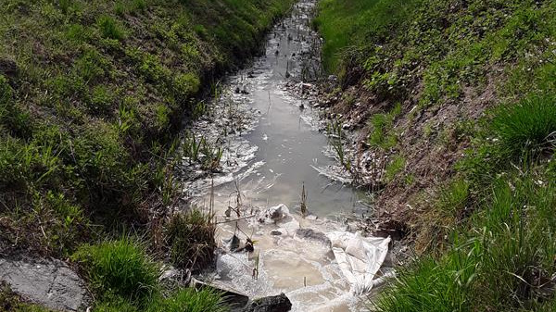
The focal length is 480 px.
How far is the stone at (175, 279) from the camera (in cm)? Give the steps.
Opposite edges: (158, 278), (191, 278)
True size ≈ 37.2 cm
Size in the image = 191 − 158 = 33 px
Depth = focal length × true size ÷ size in the image = 480 × 37.2 ÷ 33 = 541.1 cm
